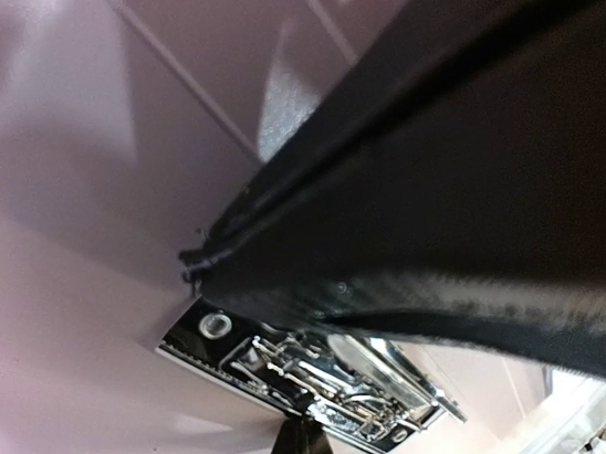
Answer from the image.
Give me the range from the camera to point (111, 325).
Its depth is about 6.4 cm.

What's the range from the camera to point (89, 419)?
The camera is 7.3 cm from point (89, 419).

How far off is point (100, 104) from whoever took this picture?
It's roughly 4.6 cm from the lens.

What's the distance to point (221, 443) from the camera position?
Maybe 8.8 cm.

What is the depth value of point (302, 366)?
Estimated at 8.2 cm.

